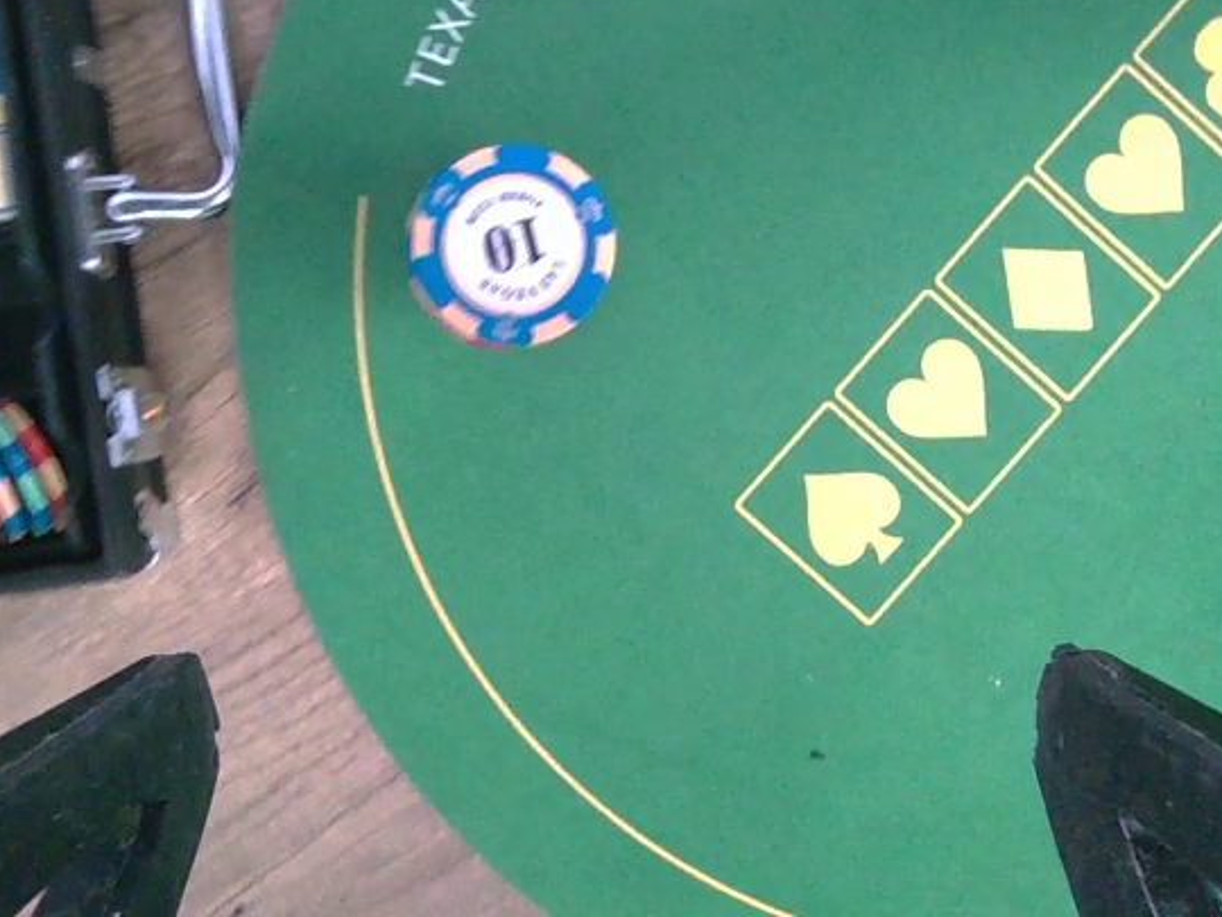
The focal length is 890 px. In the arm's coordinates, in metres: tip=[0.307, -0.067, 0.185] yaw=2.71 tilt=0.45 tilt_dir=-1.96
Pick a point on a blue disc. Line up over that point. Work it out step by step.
Blue disc: at (512, 227)
Spot straight below the gripper: (636, 503)
Offset right in the picture ≈ -0.024 m
Offset up in the picture ≈ 0.066 m
Picture right, in the arm's axes = (cos(yaw), sin(yaw)) = (cos(2.71), sin(2.71)) = (-0.908, 0.418)
Picture up, in the arm's axes = (-sin(yaw), cos(yaw)) = (-0.418, -0.908)
Move = offset right × picture right + offset up × picture up = -0.024 × (-0.908, 0.418) + 0.066 × (-0.418, -0.908) = (-0.006, -0.070) m
New position = tip + move = (0.307, -0.067) + (-0.006, -0.070) = (0.301, -0.137) m
Distance to move = √((-0.006)² + (-0.070)²) = 0.070 m
Lined up already (within 0.02 m)? 0.070 ≥ 0.02, so no
